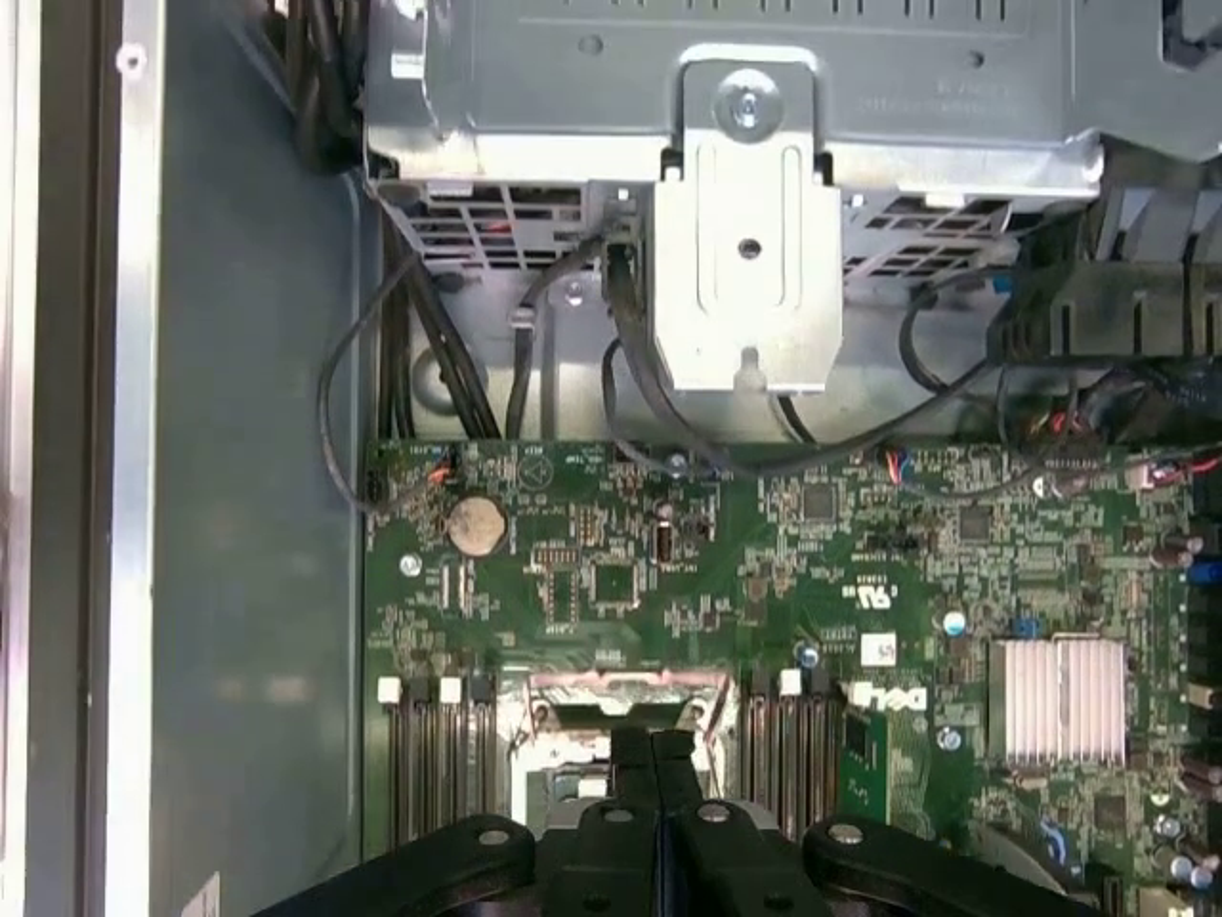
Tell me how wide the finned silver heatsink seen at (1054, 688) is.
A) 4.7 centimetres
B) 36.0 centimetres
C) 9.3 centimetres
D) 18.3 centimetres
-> A)
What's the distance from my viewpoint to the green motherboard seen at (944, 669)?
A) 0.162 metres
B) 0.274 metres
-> B)
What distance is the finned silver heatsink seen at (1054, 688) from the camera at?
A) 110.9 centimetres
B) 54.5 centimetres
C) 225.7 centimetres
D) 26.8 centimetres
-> D)
